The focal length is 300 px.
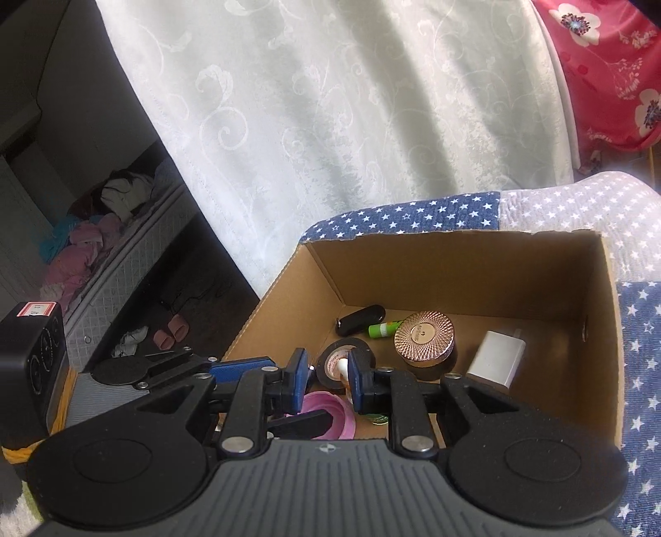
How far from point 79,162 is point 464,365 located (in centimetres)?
383.9

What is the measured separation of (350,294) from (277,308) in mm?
103

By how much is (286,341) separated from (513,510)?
11.81 inches

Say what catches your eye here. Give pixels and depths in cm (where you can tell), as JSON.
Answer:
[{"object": "box", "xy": [612, 330]}, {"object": "tape roll", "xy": [331, 362], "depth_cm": 33.2}]

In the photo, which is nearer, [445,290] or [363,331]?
[445,290]

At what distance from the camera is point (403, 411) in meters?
0.07

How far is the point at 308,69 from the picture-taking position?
0.45 m

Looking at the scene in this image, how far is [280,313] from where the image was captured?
31.6 cm

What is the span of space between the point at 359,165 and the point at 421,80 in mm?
343

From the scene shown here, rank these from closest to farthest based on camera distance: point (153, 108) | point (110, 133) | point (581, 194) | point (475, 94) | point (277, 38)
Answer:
point (153, 108) < point (581, 194) < point (277, 38) < point (475, 94) < point (110, 133)

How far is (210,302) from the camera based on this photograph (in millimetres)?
1560

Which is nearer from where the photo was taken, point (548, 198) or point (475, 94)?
point (548, 198)

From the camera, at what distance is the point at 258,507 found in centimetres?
4.0

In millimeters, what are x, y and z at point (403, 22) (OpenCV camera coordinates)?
(188, -652, 557)

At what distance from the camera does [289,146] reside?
1.708ft

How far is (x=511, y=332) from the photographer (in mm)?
264

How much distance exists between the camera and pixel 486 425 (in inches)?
2.29

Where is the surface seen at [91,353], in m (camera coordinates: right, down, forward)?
(-1.328, 0.405, 1.323)
